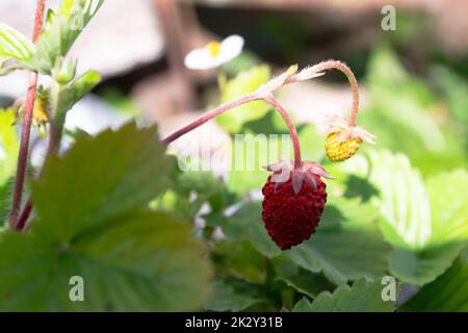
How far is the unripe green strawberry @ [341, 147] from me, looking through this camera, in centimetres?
Roughly 22.4 centimetres.

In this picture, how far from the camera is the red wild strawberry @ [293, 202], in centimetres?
Around 21.6 centimetres.

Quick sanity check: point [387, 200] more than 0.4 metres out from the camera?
No.

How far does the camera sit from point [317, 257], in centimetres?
It's 24.8 centimetres away.

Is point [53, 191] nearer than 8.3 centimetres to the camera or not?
No.

